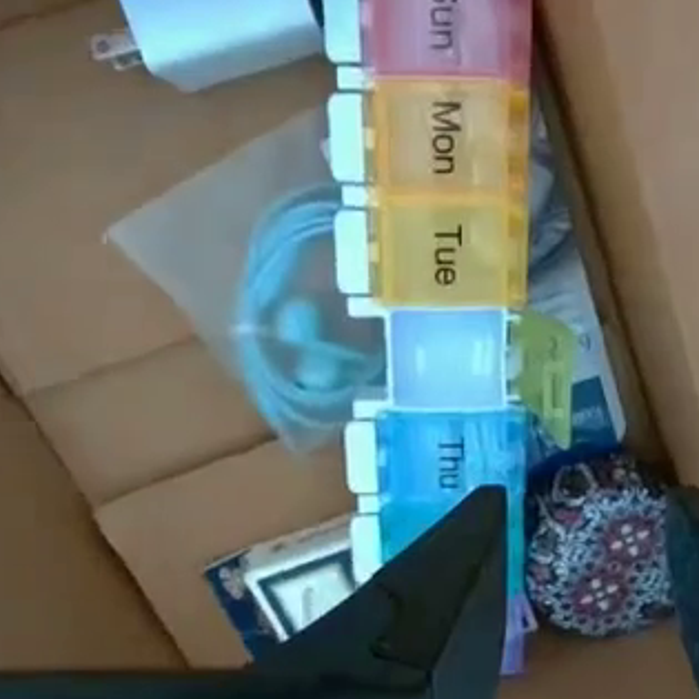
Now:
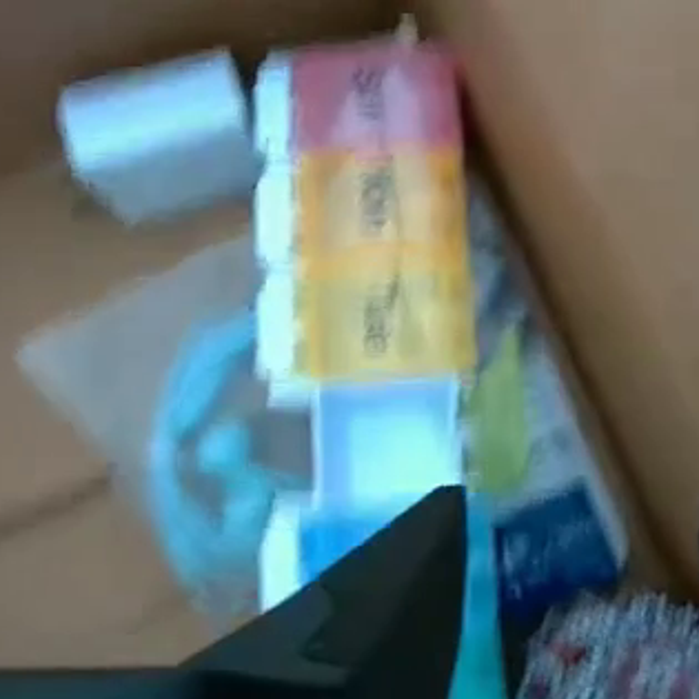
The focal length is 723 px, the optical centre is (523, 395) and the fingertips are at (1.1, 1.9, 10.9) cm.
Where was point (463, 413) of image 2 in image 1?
[513, 339]
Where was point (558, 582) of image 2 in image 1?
[571, 447]
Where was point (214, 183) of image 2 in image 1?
[273, 56]
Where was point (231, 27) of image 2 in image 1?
out of view
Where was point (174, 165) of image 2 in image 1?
[239, 57]
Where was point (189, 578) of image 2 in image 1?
[275, 421]
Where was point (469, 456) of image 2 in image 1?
[513, 376]
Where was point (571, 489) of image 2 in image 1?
[590, 379]
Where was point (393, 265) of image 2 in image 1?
[461, 202]
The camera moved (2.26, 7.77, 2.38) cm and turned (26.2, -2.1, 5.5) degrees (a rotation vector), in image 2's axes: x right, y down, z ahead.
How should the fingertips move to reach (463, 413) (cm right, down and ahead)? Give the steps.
Match in image 1: (513, 339)
Lens distortion: small
With the camera's turn undone = (513, 339) rotated by (-26.2, 2.1, -5.5) degrees = (551, 683)
Shift in y = 683 − 413 = 270 px
Pixels from centre = 683 − 395 = 288 px
Depth = (focal length × move down − pixels from centre × move ahead) ÷ shift = (723 × 7.77 − 288 × 2.38) ÷ 270 = (5617.71 − 685.44) ÷ 270 = 4932.27 ÷ 270 = 18.3 cm
Right of the camera = (x − centre x) × depth ÷ focal length = (463 − 523) × 18.3 ÷ 723 = -1.5 cm
Down from the camera = (y − centre y) × depth ÷ focal length = (413 − 395) × 18.3 ÷ 723 = 0.5 cm
From the fingertips = (right, down, depth) − fingertips = (-1.5, 0.5, 18.3) − (1.1, 1.9, 10.9) = (-2.6, -1.4, 7.4) cm
If I closed now, would that point be between the fingertips? no
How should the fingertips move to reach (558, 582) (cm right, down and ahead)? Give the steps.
Match in image 1: (571, 447)
Lens distortion: small
With the camera's turn undone = (571, 447) rotated by (-26.2, 2.1, -5.5) degrees = (631, 811)
Shift in y = 811 − 582 = 229 px
Pixels from centre = 811 − 395 = 416 px
Depth = (focal length × move down − pixels from centre × move ahead) ÷ shift = (723 × 7.77 − 416 × 2.38) ÷ 229 = (5617.71 − 990.08) ÷ 229 = 4627.63 ÷ 229 = 20.2 cm
Right of the camera = (x − centre x) × depth ÷ focal length = (558 − 523) × 20.2 ÷ 723 = 1.0 cm
Down from the camera = (y − centre y) × depth ÷ focal length = (582 − 395) × 20.2 ÷ 723 = 5.2 cm
From the fingertips = (right, down, depth) − fingertips = (1.0, 5.2, 20.2) − (1.1, 1.9, 10.9) = (-0.1, 3.3, 9.3) cm
If I closed now, would that point be between the fingertips? no
